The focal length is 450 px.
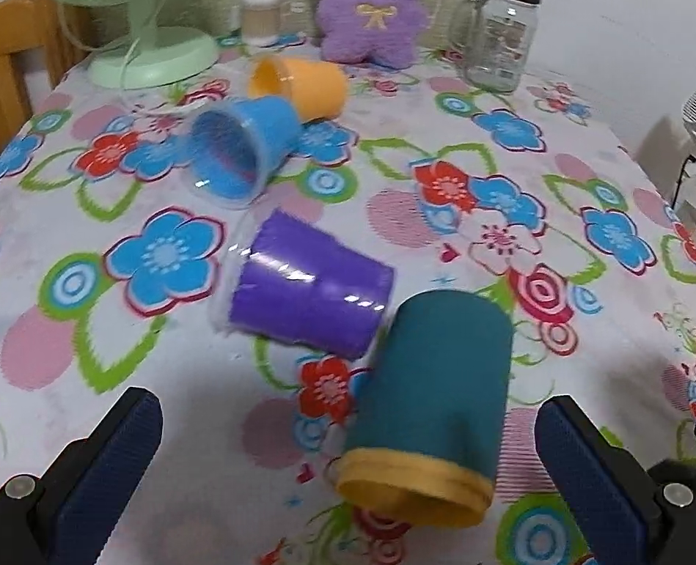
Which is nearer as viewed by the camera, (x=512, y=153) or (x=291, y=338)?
(x=291, y=338)

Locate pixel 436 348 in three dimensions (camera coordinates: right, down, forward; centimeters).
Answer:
(4.0, 3.0, 19.9)

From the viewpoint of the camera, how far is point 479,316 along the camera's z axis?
214 mm

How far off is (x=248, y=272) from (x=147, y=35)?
1.391ft

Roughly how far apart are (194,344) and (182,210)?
11.8cm

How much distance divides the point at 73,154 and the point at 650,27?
0.88 meters

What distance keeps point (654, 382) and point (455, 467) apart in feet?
0.65

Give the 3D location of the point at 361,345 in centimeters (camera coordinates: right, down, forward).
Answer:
(0.7, 3.2, 22.6)

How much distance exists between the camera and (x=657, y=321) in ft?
0.96

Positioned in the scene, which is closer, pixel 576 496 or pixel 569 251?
pixel 576 496

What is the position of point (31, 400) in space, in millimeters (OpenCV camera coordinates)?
(-179, 69, 205)

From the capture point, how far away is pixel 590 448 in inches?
3.36

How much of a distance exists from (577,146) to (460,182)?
200mm

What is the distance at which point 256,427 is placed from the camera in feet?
0.72

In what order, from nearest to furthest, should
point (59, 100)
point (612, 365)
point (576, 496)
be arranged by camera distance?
point (576, 496), point (612, 365), point (59, 100)

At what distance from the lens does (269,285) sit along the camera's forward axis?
0.684 ft

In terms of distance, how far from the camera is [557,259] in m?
0.33

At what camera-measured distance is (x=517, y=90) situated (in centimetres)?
53.7

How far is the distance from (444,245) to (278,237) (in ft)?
0.48

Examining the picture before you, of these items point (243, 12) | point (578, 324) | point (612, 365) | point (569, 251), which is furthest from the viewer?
point (243, 12)

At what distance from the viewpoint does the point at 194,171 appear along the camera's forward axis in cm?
32.7

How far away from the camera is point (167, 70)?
445 mm

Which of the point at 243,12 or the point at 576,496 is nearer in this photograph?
the point at 576,496
